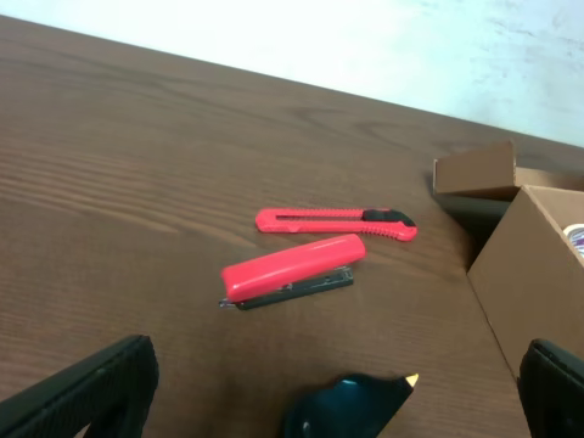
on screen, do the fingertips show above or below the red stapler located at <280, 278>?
below
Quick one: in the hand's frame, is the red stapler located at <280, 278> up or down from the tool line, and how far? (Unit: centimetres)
8.0 centimetres down
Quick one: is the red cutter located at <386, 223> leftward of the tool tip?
no
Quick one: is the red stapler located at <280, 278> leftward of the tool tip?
yes
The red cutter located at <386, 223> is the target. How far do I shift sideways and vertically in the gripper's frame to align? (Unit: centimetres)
4.5 centimetres right, 9.0 centimetres down
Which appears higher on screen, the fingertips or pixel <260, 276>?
pixel <260, 276>
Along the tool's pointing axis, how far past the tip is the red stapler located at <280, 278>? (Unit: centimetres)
around 15.1 centimetres
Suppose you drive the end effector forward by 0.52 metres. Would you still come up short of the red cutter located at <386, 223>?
no
